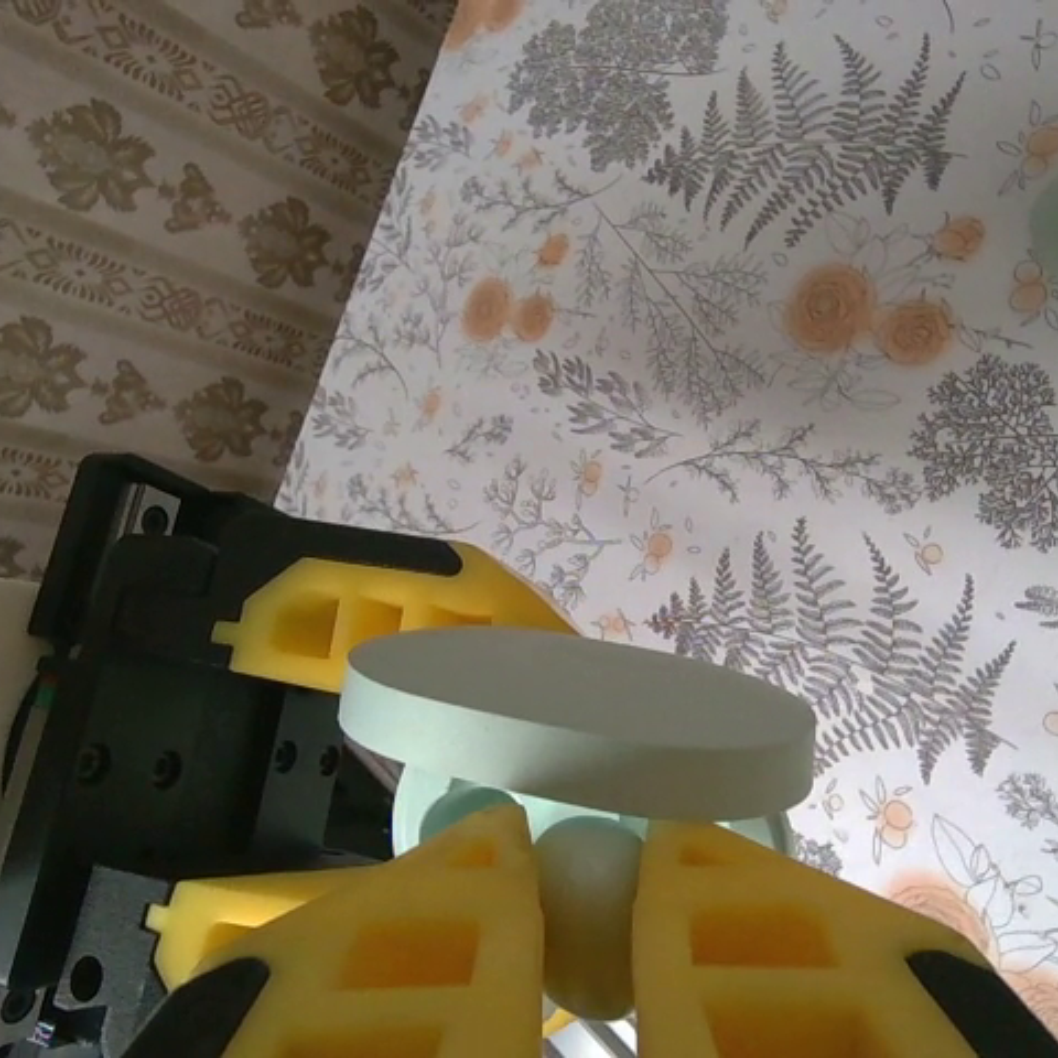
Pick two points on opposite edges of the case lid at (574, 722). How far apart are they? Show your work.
Physical size: about 5.3 cm
Edges: (345, 681), (811, 766)
Apparent size = sqrt((811 - 345)^2 + (766 - 681)^2) = 474 px
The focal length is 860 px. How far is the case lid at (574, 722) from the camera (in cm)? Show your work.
Distance from the camera = focal length * physical size / apparent size = 860 * 5.3 / 474 = 9.6 cm
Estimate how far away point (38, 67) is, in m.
0.50
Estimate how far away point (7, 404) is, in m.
0.56
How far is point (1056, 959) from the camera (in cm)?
28.5
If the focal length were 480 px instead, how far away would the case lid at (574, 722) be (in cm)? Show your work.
Distance from the camera = focal length * physical size / apparent size = 480 * 5.3 / 474 = 5.4 cm
